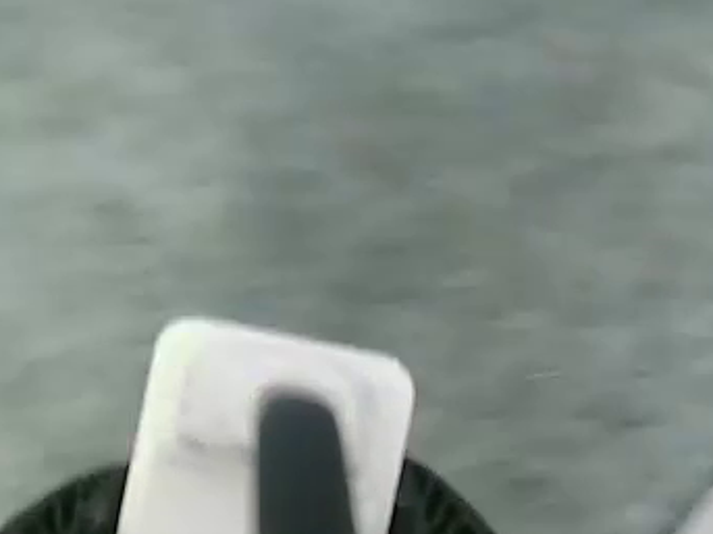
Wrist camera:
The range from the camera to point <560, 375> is 177mm.
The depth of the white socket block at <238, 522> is 113mm.
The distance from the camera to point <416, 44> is 167mm.
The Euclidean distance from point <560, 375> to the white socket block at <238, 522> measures 84mm.
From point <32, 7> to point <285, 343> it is 82mm.
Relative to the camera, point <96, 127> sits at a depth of 162mm.
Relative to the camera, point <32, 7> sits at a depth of 159mm.
